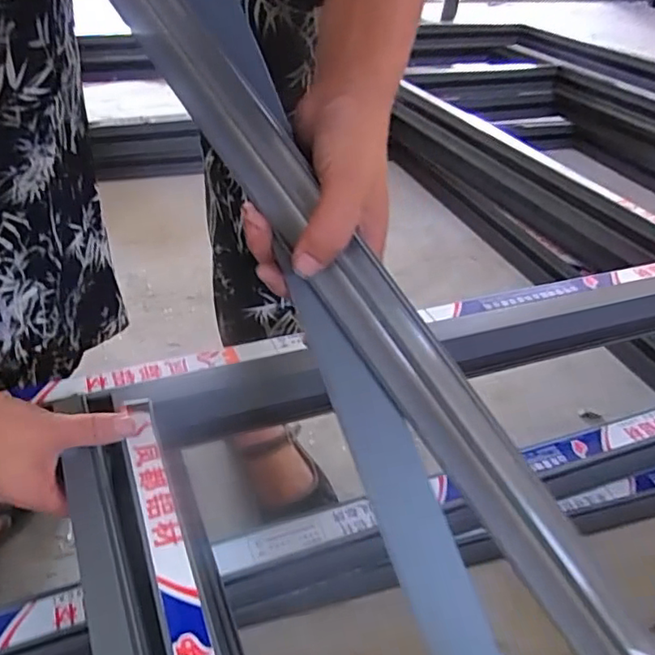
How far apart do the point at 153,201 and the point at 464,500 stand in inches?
39.82

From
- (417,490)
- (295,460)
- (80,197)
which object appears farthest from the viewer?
(295,460)

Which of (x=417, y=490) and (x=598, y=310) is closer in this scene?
(x=417, y=490)

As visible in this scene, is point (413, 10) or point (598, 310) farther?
point (598, 310)

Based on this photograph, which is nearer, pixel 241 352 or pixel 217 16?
pixel 217 16

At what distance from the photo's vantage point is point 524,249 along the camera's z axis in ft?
3.99

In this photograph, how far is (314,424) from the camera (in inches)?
32.07

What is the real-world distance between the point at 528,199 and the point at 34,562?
3.561ft

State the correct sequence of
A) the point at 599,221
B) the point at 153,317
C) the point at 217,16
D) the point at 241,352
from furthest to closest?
1. the point at 599,221
2. the point at 153,317
3. the point at 241,352
4. the point at 217,16

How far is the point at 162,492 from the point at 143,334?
0.60 m

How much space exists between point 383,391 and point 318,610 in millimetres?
364

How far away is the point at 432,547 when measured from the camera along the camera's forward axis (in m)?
0.32

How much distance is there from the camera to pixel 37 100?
425mm

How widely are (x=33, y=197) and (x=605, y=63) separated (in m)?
1.85

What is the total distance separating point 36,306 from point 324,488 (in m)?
0.39

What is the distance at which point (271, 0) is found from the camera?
44.6cm

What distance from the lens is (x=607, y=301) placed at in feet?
3.51

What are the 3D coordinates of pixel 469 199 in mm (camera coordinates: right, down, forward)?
(309, -283, 1316)

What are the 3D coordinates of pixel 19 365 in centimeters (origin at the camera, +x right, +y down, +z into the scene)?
(-30.3, 3.7, 53.8)

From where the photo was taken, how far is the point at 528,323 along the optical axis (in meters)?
1.15

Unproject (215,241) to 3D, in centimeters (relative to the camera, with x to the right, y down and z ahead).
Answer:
(-11.7, -8.8, 58.6)

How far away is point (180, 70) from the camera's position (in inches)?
13.79

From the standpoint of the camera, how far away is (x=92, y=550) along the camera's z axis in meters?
0.34
